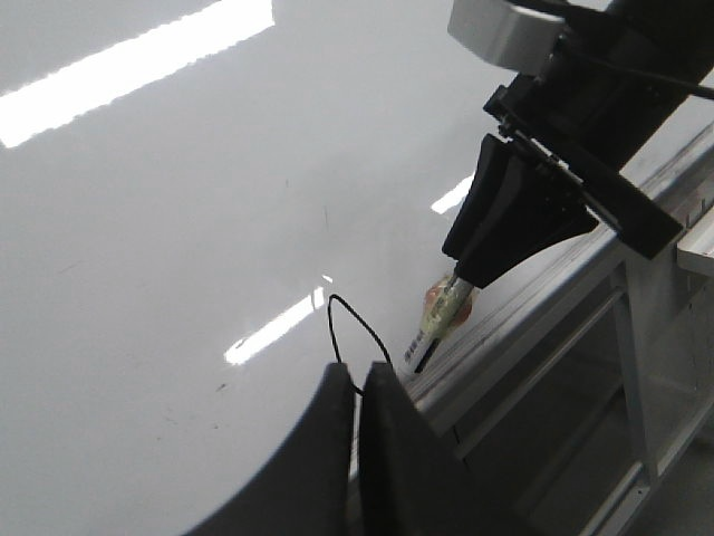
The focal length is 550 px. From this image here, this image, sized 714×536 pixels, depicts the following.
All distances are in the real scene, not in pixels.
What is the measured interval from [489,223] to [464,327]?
13.0 cm

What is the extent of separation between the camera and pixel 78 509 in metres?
0.28

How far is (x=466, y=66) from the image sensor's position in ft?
1.50

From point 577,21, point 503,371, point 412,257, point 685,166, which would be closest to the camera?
point 577,21

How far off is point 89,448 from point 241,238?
0.14 m

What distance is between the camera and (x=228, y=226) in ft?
1.15

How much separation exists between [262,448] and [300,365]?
0.05 metres

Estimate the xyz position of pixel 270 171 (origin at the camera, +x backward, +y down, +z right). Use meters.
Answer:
(-0.372, -0.050, -0.059)

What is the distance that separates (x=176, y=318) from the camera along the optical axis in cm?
32.6

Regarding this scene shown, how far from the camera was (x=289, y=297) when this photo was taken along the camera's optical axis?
35.3 centimetres

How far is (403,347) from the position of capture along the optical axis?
14.56 inches

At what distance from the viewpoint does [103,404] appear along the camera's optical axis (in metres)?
0.30

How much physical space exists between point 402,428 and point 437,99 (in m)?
0.39

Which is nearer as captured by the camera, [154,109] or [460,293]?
[460,293]

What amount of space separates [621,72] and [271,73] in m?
0.24

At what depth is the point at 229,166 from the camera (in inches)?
14.29

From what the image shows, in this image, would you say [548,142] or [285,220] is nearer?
[548,142]

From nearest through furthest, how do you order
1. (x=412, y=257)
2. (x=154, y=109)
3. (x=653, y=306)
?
(x=154, y=109) < (x=412, y=257) < (x=653, y=306)

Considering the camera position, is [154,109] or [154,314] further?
[154,109]

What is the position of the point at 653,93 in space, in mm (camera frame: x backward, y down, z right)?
(-244, -67, 130)

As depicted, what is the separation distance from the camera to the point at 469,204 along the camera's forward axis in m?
0.30

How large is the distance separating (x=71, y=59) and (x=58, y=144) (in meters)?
0.06

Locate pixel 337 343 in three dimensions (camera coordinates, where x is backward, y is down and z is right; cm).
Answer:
(-35.5, 6.3, -1.3)
